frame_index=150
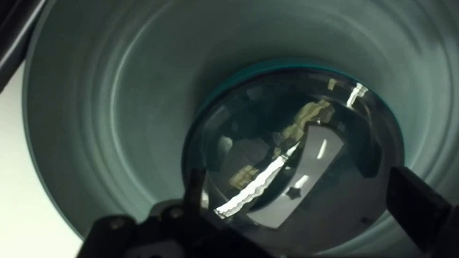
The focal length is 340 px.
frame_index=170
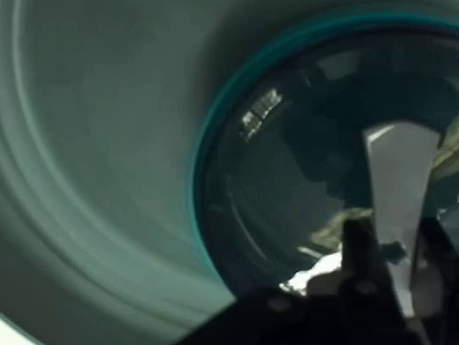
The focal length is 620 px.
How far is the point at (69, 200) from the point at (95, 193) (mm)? 10
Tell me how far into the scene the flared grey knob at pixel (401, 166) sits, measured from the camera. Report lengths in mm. 153
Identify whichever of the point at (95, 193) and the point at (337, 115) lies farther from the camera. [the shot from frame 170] point at (95, 193)
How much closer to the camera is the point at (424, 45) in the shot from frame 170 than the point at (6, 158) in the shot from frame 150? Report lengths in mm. 80
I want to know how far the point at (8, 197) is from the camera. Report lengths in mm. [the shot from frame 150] 243
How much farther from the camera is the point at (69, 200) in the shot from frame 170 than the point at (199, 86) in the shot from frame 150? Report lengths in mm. 36
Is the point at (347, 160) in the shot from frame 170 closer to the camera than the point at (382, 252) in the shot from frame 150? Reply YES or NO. YES
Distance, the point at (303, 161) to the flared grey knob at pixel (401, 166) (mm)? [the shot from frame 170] 26
